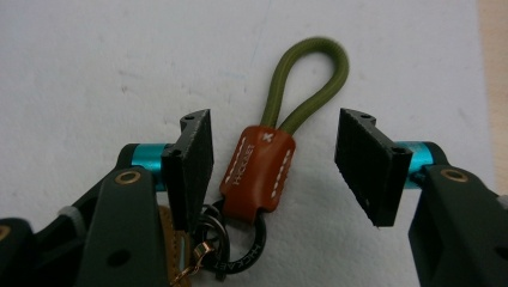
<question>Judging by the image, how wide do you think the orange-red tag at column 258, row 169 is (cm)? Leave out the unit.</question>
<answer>2.2</answer>
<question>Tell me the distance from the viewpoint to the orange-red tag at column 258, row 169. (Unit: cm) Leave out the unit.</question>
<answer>9.9</answer>
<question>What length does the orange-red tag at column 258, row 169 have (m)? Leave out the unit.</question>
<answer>0.038</answer>
